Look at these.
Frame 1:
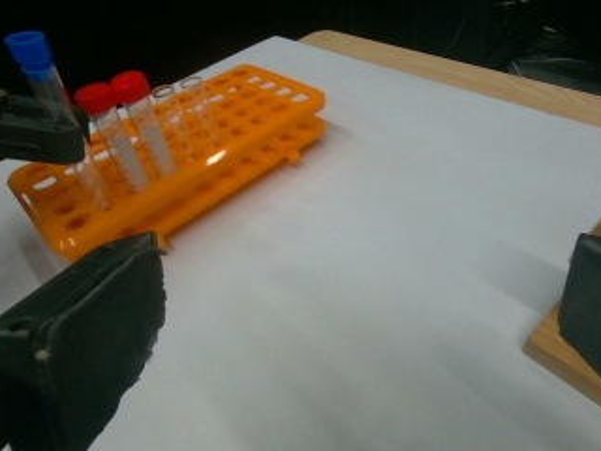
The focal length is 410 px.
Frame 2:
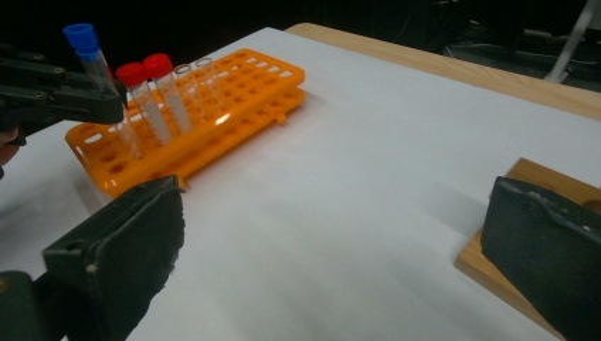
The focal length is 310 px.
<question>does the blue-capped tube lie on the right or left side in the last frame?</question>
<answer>Left</answer>
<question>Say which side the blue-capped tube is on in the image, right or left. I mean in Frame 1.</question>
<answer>Left</answer>
